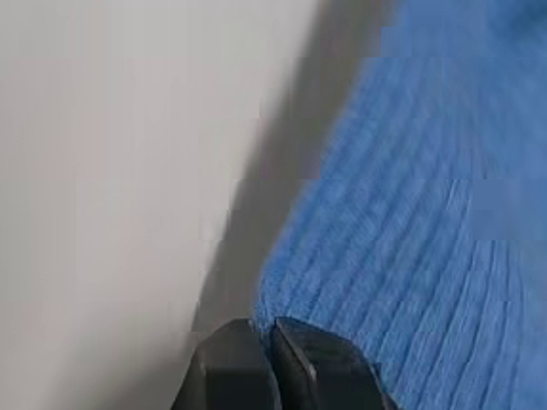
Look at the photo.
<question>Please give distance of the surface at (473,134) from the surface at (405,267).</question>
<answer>about 0.038 metres</answer>
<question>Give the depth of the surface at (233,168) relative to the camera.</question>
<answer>about 0.128 metres</answer>
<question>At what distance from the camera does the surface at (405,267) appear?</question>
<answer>about 0.110 metres</answer>
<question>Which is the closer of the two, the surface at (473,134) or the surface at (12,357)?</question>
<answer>the surface at (12,357)</answer>
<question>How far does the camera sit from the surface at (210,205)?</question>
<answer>about 0.121 metres</answer>
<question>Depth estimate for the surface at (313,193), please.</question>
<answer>about 0.109 metres</answer>
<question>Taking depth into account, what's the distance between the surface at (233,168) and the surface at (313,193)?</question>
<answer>about 0.023 metres</answer>
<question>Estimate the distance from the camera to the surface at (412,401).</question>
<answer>about 0.105 metres</answer>
